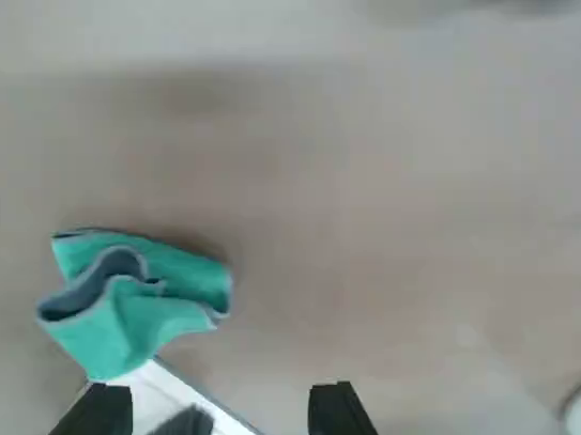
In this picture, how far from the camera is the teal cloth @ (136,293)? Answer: Relative to the camera, the teal cloth @ (136,293) sits at a depth of 29.3 cm.
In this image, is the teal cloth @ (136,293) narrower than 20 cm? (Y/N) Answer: Y
